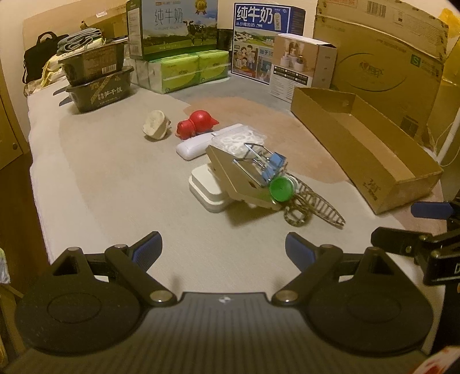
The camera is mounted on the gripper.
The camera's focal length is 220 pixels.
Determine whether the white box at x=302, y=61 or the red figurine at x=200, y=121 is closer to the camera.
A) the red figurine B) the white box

A)

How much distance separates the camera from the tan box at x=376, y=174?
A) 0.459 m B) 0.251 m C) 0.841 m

B)

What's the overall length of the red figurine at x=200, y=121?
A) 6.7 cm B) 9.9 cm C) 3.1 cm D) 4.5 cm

A)

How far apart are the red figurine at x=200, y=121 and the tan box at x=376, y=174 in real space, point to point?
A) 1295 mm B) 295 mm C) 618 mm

B)

